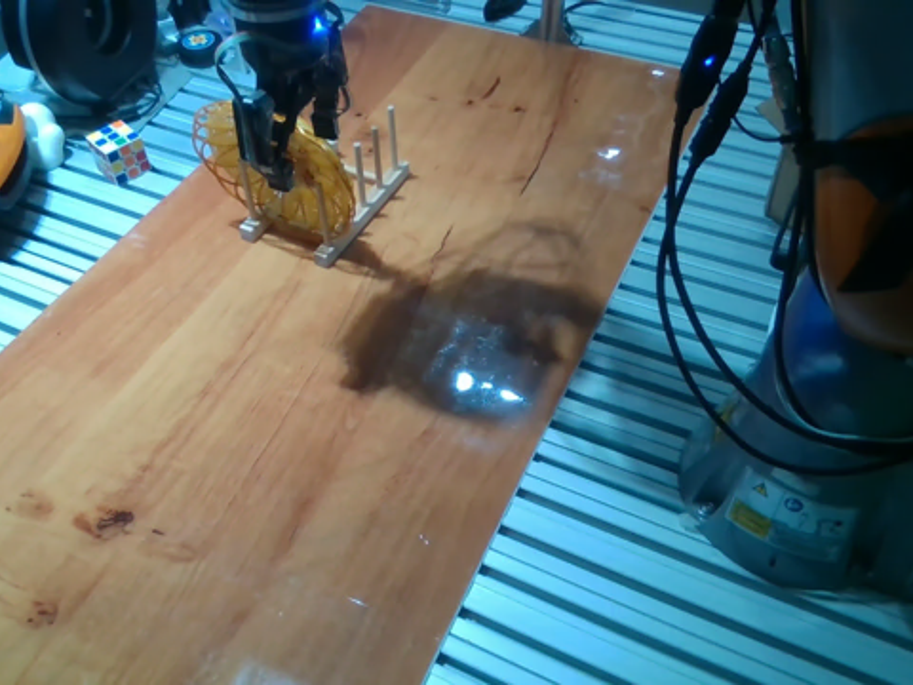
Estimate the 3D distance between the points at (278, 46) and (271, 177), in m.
0.12
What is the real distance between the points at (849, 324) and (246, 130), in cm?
48.5
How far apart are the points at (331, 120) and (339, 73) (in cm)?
4.6
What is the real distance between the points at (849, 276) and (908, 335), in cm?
4.5
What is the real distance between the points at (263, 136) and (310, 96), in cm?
7.7
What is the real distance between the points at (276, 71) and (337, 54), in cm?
10.0
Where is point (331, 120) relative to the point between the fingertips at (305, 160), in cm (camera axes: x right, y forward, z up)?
2.5, 0.7, 4.0
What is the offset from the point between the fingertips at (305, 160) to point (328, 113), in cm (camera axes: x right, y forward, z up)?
2.2, 0.2, 4.6
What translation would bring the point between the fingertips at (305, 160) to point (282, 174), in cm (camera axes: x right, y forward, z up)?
-1.5, -4.6, -2.2
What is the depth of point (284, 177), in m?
0.79
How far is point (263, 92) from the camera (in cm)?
73.4
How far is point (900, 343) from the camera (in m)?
0.50
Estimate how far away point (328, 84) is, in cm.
79.4
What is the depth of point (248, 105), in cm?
71.9
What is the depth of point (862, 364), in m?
0.52
